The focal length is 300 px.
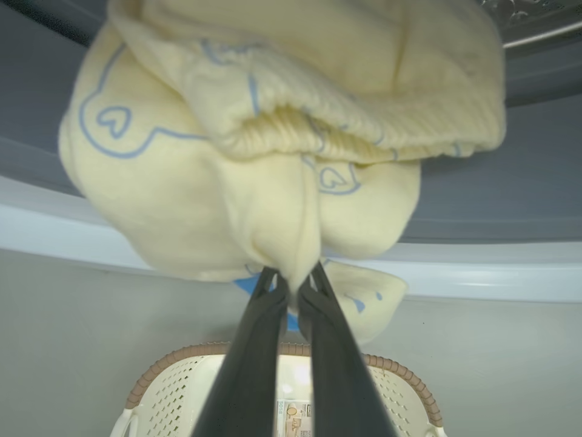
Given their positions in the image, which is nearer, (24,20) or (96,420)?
(24,20)

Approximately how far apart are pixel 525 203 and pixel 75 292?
1.677 ft

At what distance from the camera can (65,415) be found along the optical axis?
37.5cm

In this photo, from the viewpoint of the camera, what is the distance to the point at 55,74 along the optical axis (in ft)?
0.39

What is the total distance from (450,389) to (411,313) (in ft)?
0.40

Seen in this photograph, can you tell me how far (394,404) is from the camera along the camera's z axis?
0.30 meters

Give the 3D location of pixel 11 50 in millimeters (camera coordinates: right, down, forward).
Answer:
(-110, -66, 109)

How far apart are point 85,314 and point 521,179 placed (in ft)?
1.65

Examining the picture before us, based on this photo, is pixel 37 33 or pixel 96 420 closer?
pixel 37 33

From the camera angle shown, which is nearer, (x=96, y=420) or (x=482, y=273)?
(x=482, y=273)

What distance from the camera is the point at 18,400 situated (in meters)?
0.37

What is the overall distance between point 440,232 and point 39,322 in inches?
20.18

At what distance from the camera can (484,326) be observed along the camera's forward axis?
0.47m

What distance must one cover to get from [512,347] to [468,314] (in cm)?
8.8

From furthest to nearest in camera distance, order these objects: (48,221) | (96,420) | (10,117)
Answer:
(96,420) → (48,221) → (10,117)

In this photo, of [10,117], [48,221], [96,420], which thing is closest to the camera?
[10,117]

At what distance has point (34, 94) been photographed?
109 mm

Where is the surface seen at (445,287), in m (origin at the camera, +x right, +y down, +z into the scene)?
(0.107, 0.048, 0.202)

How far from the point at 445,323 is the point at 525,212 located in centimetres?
42.0

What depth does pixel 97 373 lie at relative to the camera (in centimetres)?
39.1

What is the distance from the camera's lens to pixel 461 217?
0.390ft

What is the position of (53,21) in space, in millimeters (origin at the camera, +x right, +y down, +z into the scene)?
(-107, -88, 125)

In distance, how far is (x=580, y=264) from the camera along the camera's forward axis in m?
0.16
